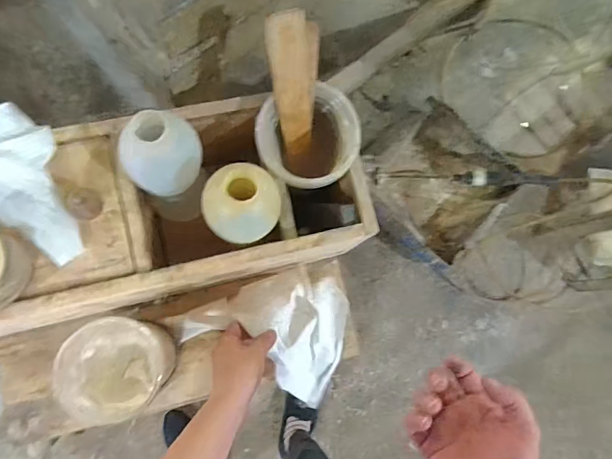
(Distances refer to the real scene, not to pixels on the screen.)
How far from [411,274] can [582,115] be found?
0.760m

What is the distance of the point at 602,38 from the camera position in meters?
1.436

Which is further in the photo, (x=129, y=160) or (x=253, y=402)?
(x=253, y=402)

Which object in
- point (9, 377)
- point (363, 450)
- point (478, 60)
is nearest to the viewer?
point (9, 377)

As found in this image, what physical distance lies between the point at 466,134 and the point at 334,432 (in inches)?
35.37

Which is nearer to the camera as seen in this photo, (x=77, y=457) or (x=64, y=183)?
(x=64, y=183)

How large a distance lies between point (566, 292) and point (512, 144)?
485 mm

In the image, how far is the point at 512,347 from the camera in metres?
1.294

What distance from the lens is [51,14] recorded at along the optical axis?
4.041 feet

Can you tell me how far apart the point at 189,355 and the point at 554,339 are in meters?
1.154

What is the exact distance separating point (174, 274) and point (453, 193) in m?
1.032

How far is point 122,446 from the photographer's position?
1.086 m

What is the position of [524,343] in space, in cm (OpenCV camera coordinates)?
(65.0, 34.2, 130.6)

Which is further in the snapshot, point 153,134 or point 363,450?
point 363,450

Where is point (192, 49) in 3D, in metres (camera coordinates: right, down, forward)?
(-0.129, -0.204, 0.508)

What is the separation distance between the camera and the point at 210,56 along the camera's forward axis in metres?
0.533

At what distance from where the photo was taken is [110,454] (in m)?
1.072

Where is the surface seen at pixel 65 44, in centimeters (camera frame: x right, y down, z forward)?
(-68.5, -52.2, 126.4)

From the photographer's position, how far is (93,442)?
1077 mm

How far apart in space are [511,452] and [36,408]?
0.607 m

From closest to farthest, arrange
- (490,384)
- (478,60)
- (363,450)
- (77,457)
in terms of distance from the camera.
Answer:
(490,384)
(77,457)
(363,450)
(478,60)

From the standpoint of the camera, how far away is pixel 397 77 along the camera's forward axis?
1.393 meters

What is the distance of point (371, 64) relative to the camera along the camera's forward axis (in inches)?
51.41
